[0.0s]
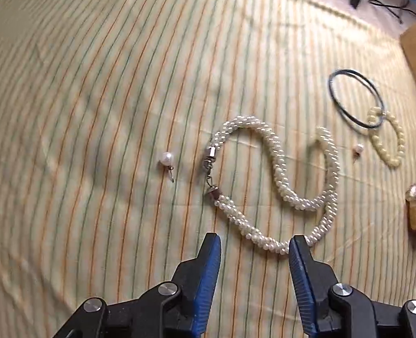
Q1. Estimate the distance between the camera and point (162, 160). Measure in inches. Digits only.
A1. 6

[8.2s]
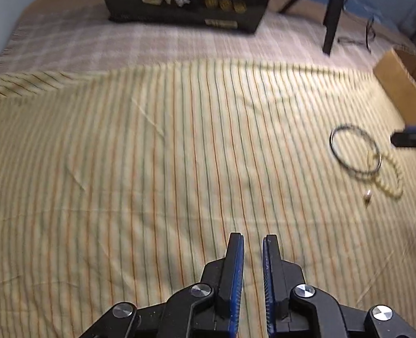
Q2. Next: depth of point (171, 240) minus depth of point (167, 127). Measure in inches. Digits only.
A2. -2

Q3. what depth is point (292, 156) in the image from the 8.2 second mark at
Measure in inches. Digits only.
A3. 9

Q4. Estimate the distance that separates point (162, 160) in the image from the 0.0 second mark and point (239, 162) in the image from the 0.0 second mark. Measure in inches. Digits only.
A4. 2

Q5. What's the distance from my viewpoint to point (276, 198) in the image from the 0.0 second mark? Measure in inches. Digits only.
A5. 7

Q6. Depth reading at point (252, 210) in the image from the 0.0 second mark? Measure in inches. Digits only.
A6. 6

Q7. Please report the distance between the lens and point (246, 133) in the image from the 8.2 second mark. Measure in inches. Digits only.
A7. 10

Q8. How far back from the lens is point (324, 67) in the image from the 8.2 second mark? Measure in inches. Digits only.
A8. 12

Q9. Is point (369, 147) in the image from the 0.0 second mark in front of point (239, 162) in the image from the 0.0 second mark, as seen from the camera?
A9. Nope

